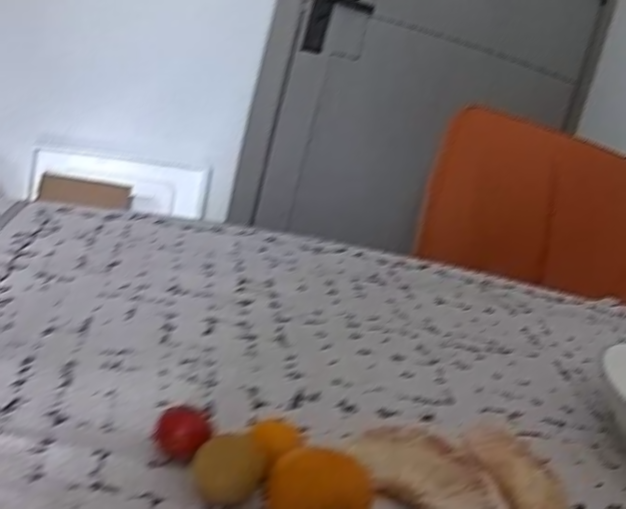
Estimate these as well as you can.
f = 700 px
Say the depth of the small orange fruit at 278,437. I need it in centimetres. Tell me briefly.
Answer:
It's 27 cm away.
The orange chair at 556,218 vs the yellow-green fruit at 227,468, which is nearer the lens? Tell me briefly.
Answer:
It's the yellow-green fruit.
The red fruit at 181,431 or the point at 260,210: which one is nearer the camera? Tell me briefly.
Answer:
Going with the red fruit at 181,431.
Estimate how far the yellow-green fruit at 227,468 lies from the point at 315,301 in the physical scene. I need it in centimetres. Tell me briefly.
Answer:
roughly 23 cm
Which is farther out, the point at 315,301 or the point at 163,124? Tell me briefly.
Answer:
I think the point at 163,124.
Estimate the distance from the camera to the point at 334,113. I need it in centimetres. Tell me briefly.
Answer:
About 179 cm from the camera.
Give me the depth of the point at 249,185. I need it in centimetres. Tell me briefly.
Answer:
181 cm or so.
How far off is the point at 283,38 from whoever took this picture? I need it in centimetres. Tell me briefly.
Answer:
I'd estimate 171 cm.
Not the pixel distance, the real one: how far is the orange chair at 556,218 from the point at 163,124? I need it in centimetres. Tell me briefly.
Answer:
111 cm or so.
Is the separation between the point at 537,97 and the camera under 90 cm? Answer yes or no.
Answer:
No.
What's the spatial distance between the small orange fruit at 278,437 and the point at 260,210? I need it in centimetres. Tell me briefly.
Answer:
Estimated: 159 cm.
